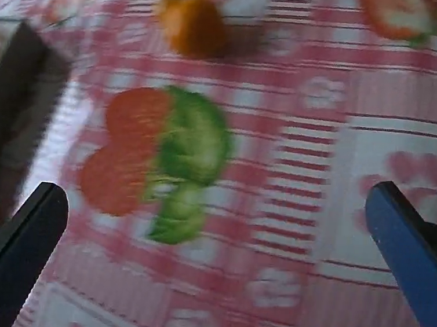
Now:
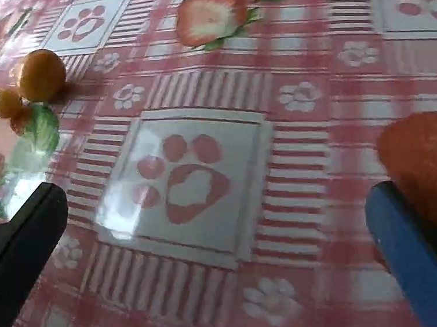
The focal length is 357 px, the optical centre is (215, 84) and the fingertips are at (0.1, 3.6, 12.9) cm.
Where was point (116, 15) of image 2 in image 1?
out of view
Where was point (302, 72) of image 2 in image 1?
out of view
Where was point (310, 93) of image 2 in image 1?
out of view
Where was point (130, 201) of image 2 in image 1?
[359, 228]
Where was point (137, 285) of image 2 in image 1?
[375, 319]
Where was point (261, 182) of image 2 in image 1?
out of view
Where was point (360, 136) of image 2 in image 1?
out of view
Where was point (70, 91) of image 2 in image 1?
[234, 75]
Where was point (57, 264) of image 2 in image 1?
[259, 302]
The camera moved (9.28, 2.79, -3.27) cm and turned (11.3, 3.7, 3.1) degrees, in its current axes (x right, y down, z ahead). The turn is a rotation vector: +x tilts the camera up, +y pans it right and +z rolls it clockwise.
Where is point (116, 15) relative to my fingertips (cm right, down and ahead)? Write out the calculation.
Same point in image 1: out of view, so can't triangulate
Depth ≈ 26.2 cm
Right of the camera ≈ -7.6 cm
Down from the camera ≈ -5.3 cm
From the fingertips = (right, down, depth) − fingertips = (-7.6, -5.3, 26.2) − (0.1, 3.6, 12.9) = (-7.7, -8.9, 13.3) cm
Between the fingers? no
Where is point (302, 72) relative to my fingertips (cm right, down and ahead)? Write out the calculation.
Same point in image 1: out of view, so can't triangulate
Depth ≈ 17.5 cm
Right of the camera = (x − centre x) × depth ÷ focal length = (302 − 215) × 17.5 ÷ 357 = 4.3 cm
Down from the camera = (y − centre y) × depth ÷ focal length = (72 − 84) × 17.5 ÷ 357 = -0.6 cm
From the fingertips = (right, down, depth) − fingertips = (4.3, -0.6, 17.5) − (0.1, 3.6, 12.9) = (4.2, -4.2, 4.6) cm
Between the fingers? no
